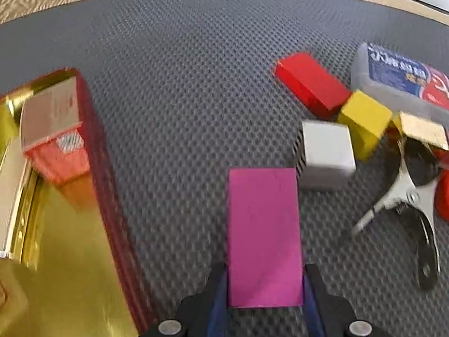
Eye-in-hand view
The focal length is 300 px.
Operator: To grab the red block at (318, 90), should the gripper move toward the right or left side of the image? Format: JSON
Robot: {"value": "right"}
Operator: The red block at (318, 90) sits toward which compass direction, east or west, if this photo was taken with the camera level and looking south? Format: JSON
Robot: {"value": "west"}
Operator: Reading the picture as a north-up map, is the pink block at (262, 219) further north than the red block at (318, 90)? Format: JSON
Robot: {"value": "no"}
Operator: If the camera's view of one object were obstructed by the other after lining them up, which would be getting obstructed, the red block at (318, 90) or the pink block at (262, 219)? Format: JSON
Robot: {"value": "the red block"}
